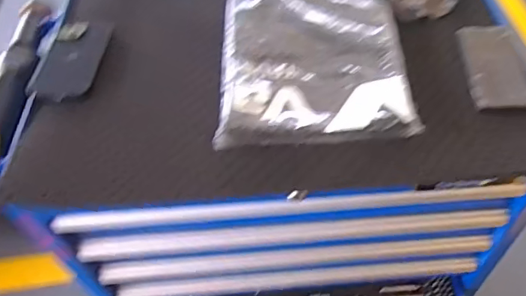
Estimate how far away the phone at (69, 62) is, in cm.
64.0
